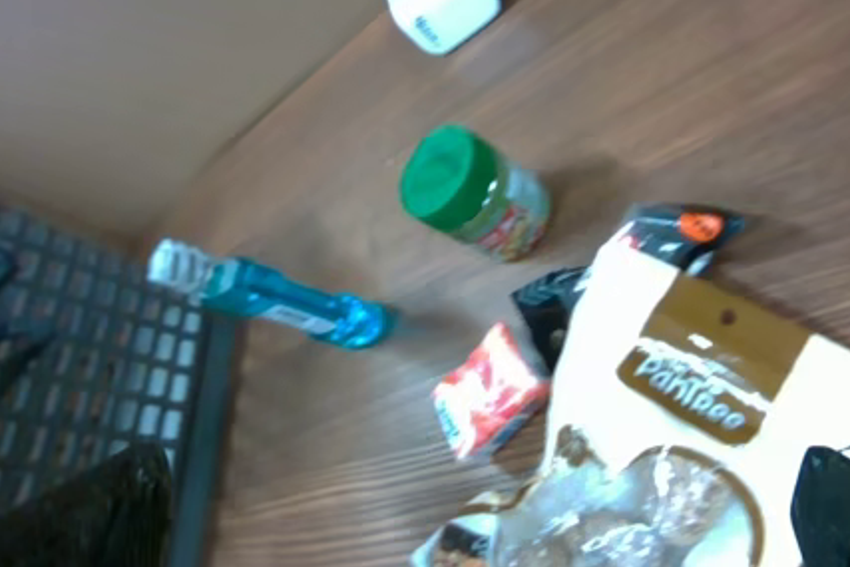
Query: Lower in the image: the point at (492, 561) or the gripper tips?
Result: In the image, the point at (492, 561) appears lower than the gripper tips.
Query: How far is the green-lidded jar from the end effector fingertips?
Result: 299 mm in a straight line.
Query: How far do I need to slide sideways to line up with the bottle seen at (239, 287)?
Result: About 166 mm to the left, I think.
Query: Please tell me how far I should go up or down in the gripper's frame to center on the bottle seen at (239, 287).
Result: Go 138 mm down.
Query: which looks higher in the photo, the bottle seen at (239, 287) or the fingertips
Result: The bottle seen at (239, 287) is higher in the photo.
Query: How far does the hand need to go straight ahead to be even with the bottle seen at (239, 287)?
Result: The bottle seen at (239, 287): 308 mm.
